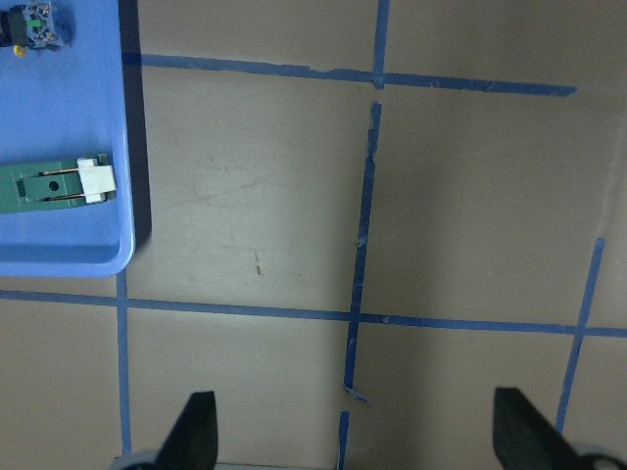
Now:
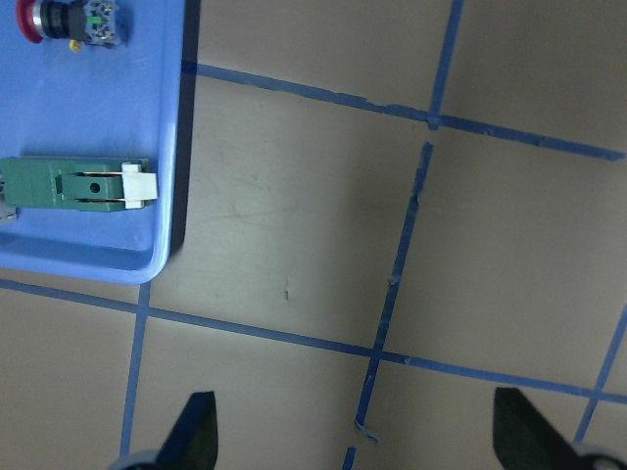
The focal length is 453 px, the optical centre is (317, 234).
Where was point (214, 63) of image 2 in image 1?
[156, 51]
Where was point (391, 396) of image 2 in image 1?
[376, 358]
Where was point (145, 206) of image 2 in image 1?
[107, 198]
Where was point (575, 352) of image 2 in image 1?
[551, 293]
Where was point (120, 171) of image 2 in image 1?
[77, 167]
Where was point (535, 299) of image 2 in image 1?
[503, 244]
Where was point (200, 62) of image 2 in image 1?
[143, 52]
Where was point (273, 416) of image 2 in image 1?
[264, 391]
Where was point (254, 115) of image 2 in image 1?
[201, 97]
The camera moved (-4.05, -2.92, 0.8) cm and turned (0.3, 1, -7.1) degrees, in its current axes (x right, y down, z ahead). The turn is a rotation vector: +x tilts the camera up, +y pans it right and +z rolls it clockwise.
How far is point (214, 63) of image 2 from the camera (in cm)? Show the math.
In image 1: (156, 51)
Lens distortion: small
Corrected for the turn = (156, 51) rotated by (-0.3, -1, 7.1) degrees = (171, 34)
Shift in x = 171 - 214 = -43 px
Pixels from centre = 171 - 317 = -146 px
Depth = (focal length · move right - pixels from centre · move ahead) / shift = (453 · (-4.05) - (-146) · 0.8) / (-43) = (-1834.65 - (-116.8)) / (-43) = -1717.85 / (-43) = 39.9 cm
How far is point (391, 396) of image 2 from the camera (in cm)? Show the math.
In image 1: (376, 358)
Lens distortion: small
Corrected for the turn = (376, 358) rotated by (-0.3, -1, 7.1) degrees = (352, 366)
Shift in x = 352 - 391 = -39 px
Pixels from centre = 352 - 317 = 35 px
Depth = (focal length · move right - pixels from centre · move ahead) / shift = (453 · (-4.05) - 35 · 0.8) / (-39) = (-1834.65 - 28) / (-39) = -1862.65 / (-39) = 47.8 cm
